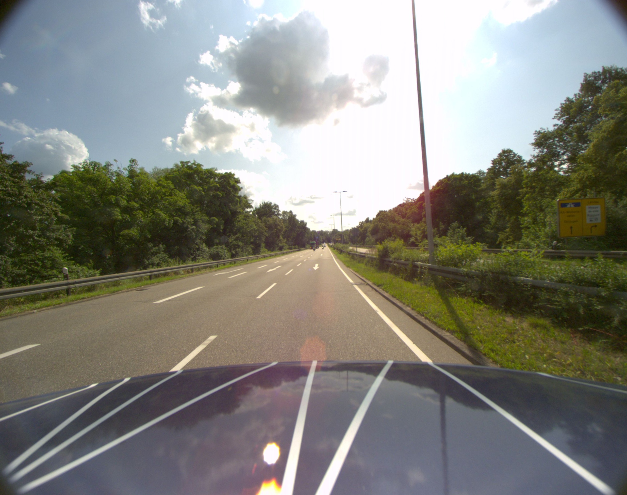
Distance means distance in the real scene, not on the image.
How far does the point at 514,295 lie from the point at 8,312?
44.7 feet

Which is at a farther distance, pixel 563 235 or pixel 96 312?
pixel 563 235

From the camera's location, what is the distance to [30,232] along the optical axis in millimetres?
11364

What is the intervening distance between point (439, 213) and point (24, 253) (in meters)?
58.9

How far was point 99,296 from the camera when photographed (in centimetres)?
921

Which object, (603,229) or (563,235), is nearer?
(563,235)

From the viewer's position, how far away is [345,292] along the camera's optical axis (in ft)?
26.7

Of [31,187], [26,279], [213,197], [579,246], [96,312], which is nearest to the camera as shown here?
[96,312]

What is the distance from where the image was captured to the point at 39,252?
1077cm

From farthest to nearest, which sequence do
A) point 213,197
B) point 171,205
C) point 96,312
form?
point 213,197 → point 171,205 → point 96,312

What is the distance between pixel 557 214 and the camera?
1283 centimetres

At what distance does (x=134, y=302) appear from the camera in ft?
26.8

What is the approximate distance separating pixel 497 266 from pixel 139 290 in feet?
46.2

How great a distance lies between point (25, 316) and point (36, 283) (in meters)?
4.05

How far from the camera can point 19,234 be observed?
1011cm

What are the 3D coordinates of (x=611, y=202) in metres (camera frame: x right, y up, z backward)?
(18.62, 2.82, -13.86)

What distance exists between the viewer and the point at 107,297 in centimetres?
938

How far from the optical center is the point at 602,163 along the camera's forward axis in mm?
17255

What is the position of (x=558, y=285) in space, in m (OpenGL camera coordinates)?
(3.82, -0.59, -3.45)

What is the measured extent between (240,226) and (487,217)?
5144 cm

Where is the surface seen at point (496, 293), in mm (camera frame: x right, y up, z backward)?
(3564, -900, -4339)

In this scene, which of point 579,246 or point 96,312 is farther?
point 579,246

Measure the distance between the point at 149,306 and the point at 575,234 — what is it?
71.3 ft
